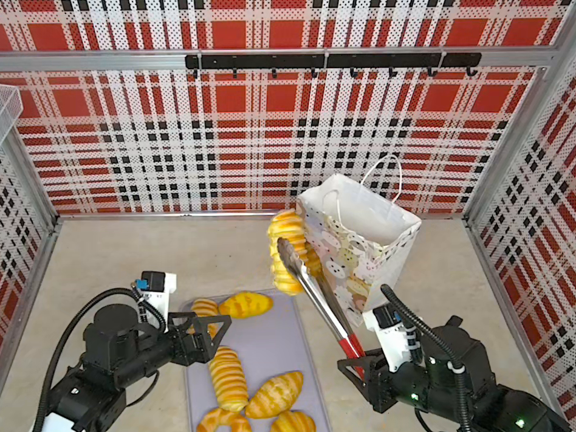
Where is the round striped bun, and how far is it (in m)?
(291, 429), 0.821 m
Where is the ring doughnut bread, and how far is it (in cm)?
(239, 427), 84.6 cm
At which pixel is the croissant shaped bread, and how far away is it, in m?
(277, 395), 0.867 m
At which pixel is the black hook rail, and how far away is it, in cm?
(273, 62), 90.0 cm
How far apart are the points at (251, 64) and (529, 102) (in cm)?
61.8
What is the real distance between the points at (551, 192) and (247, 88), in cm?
69.6
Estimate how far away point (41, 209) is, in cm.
120.1
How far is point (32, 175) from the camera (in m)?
1.129
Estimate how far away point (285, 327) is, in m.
0.986
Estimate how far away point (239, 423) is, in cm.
84.8
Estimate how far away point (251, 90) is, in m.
0.992
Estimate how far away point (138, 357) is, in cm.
62.7
